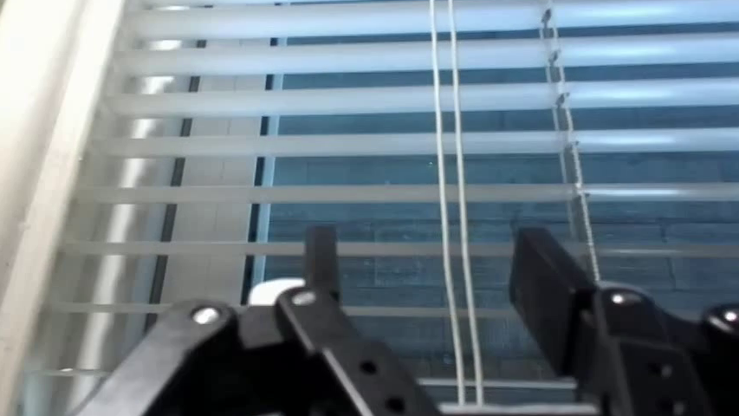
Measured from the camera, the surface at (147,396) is 9.3 centimetres away.
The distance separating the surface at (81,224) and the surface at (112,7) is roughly 10.5 centimetres.
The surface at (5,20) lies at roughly 26.0 centimetres from the camera.
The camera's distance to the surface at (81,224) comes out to 23.1 centimetres.
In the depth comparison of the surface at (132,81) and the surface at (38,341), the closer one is the surface at (38,341).
